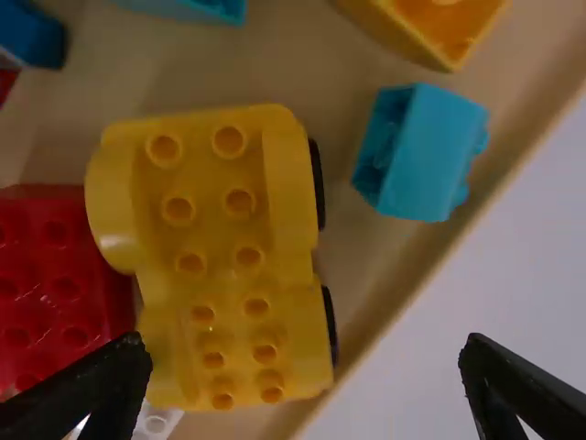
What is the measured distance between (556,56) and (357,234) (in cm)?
8.3

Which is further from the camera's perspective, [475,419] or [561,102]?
[561,102]

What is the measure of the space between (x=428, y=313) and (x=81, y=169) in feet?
0.440

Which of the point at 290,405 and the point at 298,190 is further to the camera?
the point at 290,405

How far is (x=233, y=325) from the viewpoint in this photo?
4.09 inches

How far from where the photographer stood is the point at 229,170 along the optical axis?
91 millimetres

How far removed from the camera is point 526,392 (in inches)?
2.67

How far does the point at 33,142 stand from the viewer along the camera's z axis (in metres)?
0.110

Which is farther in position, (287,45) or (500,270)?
(500,270)

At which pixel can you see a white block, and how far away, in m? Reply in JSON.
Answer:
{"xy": [157, 423], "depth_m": 0.137}

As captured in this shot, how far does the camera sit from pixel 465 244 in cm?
13.2

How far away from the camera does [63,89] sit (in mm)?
106

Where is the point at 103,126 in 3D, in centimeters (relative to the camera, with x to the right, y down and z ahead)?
(-6.1, -3.0, 11.0)

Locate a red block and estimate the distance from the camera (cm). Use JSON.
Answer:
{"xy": [55, 275], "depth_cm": 10.2}

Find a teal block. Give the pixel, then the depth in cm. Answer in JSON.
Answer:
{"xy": [426, 151], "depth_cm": 8.7}

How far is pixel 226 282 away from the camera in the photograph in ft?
0.331

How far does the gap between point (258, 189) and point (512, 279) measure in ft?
0.353

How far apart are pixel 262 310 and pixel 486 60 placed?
0.102 meters

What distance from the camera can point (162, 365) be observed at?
0.335 ft

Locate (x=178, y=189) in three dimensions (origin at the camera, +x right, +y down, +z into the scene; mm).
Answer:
(-32, -9, 92)
